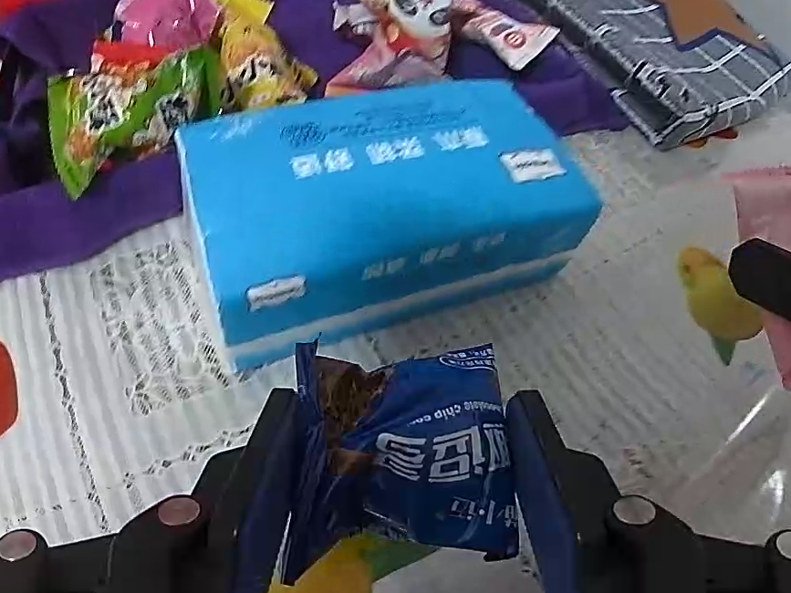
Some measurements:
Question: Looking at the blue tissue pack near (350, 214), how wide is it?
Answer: 9.3 cm

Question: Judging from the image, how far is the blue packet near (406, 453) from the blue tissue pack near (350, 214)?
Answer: 9.9 cm

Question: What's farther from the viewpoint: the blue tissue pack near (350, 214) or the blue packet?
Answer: the blue tissue pack

